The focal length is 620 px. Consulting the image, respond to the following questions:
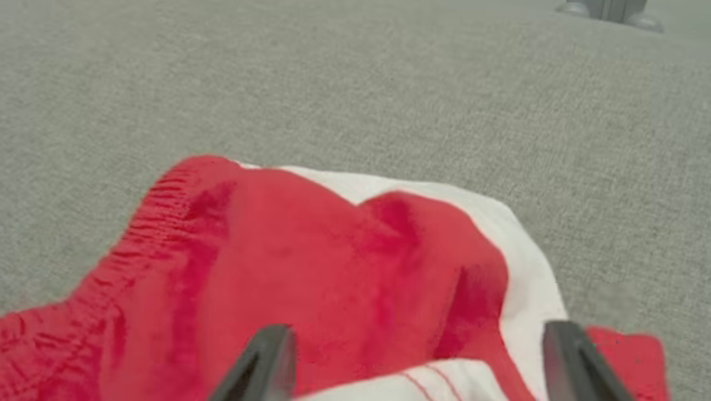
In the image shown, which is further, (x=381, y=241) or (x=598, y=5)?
(x=598, y=5)

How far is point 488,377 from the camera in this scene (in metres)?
0.118

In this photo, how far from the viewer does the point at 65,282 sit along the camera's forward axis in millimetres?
210

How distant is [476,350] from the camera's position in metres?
0.131

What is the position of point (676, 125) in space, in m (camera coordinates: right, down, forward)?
(0.131, -0.030, 0.249)

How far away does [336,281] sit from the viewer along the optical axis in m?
0.142

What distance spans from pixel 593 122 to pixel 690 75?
6.6 centimetres

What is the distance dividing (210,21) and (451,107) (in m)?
0.149

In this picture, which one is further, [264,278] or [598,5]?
[598,5]

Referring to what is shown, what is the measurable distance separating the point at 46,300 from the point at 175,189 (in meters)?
0.068

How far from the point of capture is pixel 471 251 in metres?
0.138

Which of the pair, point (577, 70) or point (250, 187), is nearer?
point (250, 187)

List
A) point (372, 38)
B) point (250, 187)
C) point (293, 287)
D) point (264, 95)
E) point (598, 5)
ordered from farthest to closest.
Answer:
point (598, 5) → point (372, 38) → point (264, 95) → point (250, 187) → point (293, 287)

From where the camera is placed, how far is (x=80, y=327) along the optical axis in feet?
0.520

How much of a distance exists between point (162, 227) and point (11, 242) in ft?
0.301

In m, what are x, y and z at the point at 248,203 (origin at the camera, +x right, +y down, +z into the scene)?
(-0.026, 0.001, 0.157)

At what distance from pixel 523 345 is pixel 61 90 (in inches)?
9.94

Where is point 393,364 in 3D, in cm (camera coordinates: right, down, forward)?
(0.8, 3.3, 12.2)

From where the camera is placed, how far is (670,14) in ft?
1.925

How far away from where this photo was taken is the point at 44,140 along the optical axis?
0.892ft

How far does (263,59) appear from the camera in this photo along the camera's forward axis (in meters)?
0.310

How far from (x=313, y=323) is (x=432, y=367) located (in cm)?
3.0

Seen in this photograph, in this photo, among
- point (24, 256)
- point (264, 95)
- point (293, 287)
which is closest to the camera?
point (293, 287)
